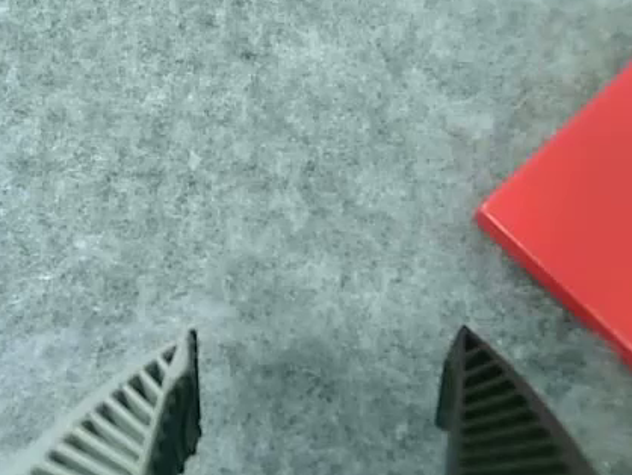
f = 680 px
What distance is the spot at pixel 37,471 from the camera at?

0.088 meters

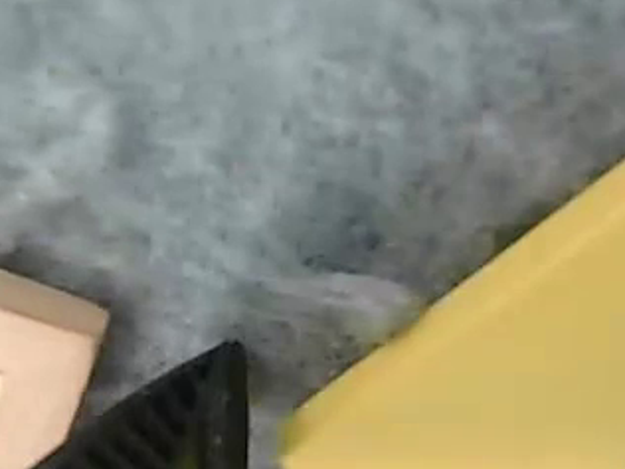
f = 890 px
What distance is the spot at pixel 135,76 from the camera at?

0.103 meters

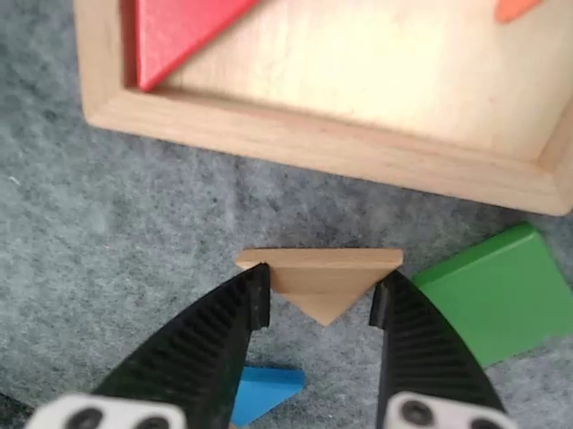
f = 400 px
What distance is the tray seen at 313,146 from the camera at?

0.094 meters

